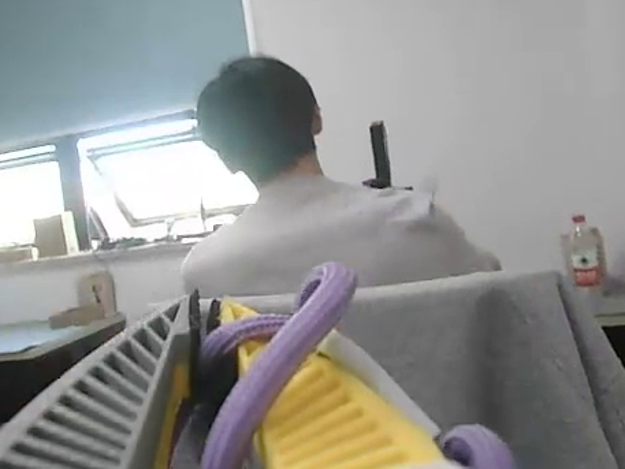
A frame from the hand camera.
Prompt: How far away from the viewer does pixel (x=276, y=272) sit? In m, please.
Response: Roughly 0.914 metres

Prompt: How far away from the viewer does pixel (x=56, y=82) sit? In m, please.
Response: Roughly 2.220 metres

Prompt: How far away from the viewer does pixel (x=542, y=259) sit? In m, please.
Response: Roughly 1.884 metres

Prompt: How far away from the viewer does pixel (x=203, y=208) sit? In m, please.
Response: Roughly 2.381 metres

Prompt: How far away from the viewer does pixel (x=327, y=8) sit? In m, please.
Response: Roughly 1.867 metres

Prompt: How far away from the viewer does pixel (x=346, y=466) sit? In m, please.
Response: Roughly 0.084 metres

